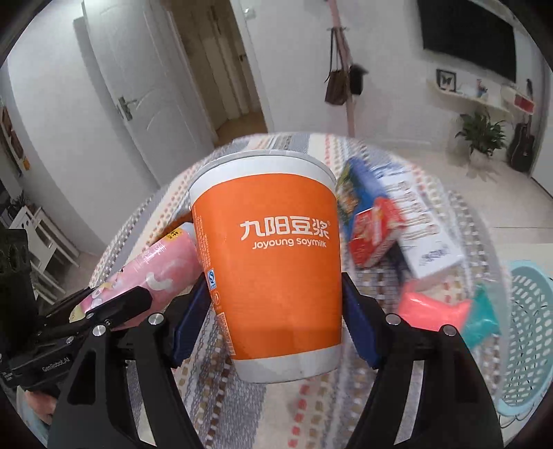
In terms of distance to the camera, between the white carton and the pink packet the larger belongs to the white carton.
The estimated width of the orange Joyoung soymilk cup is 0.065 meters.
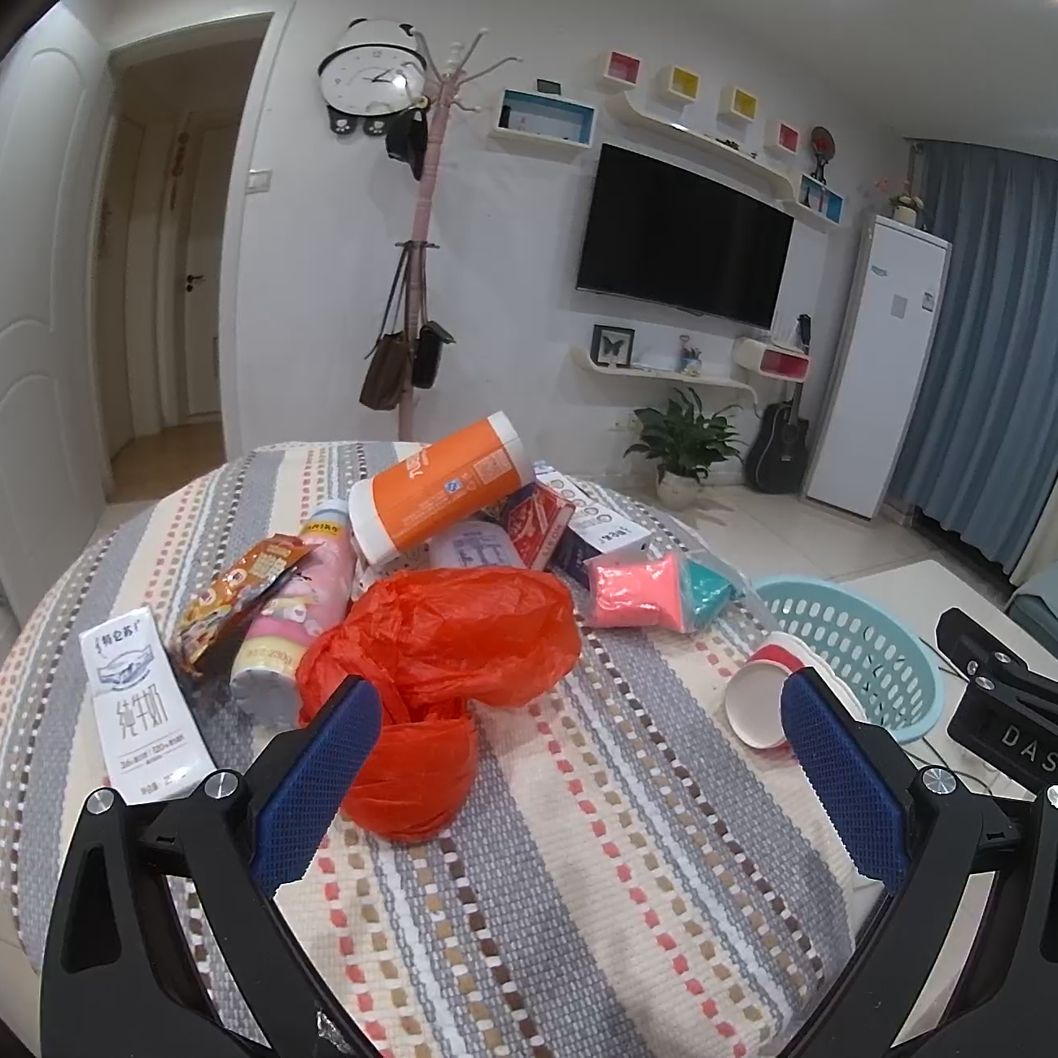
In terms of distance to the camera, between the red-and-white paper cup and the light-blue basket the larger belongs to the light-blue basket.
